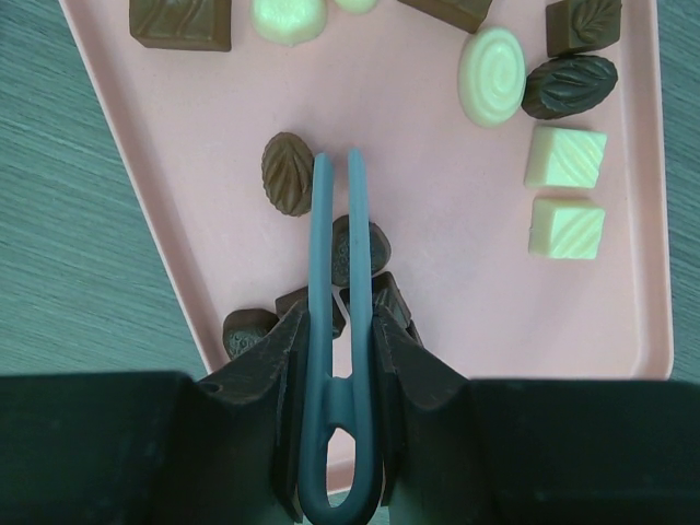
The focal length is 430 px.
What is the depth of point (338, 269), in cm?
18.5
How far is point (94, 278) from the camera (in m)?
0.200
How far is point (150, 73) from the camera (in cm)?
17.5
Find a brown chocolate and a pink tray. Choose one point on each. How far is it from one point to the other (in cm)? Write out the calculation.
Brown chocolate: at (186, 24), depth: about 15.7 cm
Pink tray: at (193, 117), depth: about 18.0 cm
Gap in the image plane: about 2.8 cm
Depth gap = 18.0 - 15.7 = 2.3 cm
Straight-line distance = sqrt(gap in the image plane^2 + depth gap^2) = sqrt(2.8^2 + 2.3^2) = 3.6 cm
